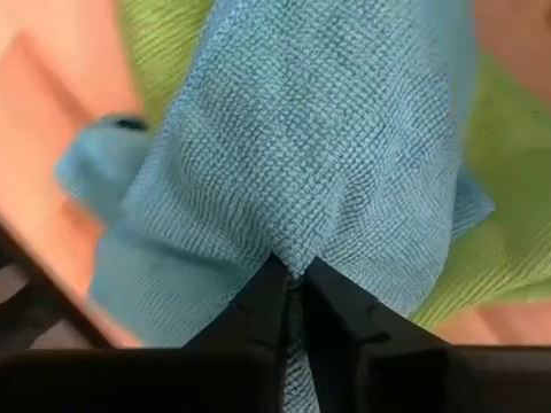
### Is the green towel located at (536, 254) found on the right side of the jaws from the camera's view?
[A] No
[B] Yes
B

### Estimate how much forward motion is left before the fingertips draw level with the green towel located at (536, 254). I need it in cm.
1.7 centimetres.

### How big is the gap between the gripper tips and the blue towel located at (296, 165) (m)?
0.030 metres.

